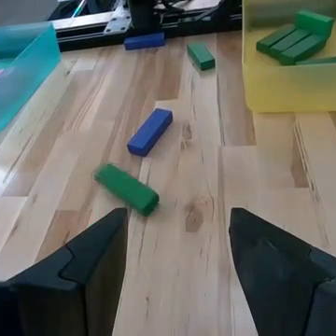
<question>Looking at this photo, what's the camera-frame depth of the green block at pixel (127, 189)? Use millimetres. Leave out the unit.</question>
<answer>316</answer>
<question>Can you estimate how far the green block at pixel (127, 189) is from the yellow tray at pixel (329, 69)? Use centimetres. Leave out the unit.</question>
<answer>25.1</answer>
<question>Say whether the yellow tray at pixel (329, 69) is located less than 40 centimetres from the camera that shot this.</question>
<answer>Yes</answer>
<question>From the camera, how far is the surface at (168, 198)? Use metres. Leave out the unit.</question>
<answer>0.319</answer>
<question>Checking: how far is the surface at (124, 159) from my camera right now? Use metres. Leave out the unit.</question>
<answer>0.369</answer>
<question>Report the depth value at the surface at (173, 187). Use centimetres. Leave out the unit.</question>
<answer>32.8</answer>
